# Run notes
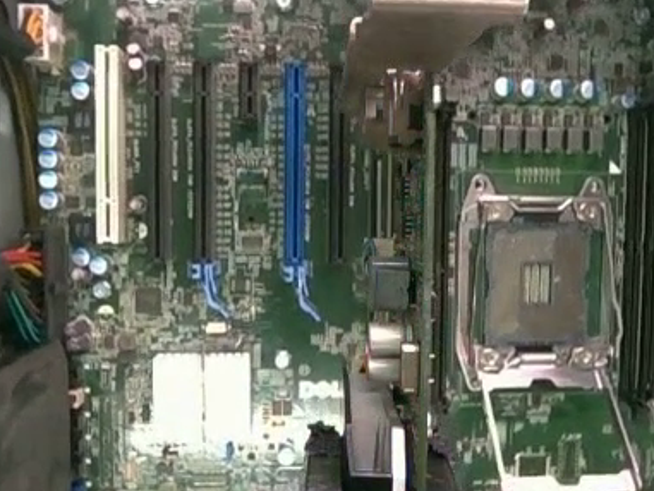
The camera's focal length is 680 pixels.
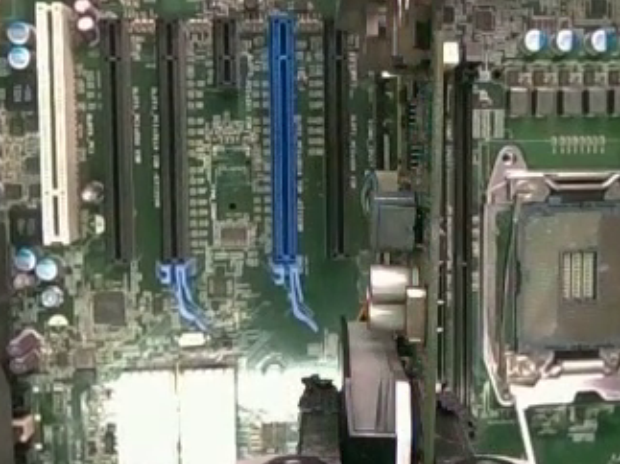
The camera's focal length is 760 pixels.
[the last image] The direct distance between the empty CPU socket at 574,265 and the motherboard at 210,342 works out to 14.5 centimetres.
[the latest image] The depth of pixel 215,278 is 29.0 centimetres.
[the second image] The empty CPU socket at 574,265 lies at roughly 29.6 centimetres from the camera.
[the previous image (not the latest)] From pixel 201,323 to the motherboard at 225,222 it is 4.8 centimetres.
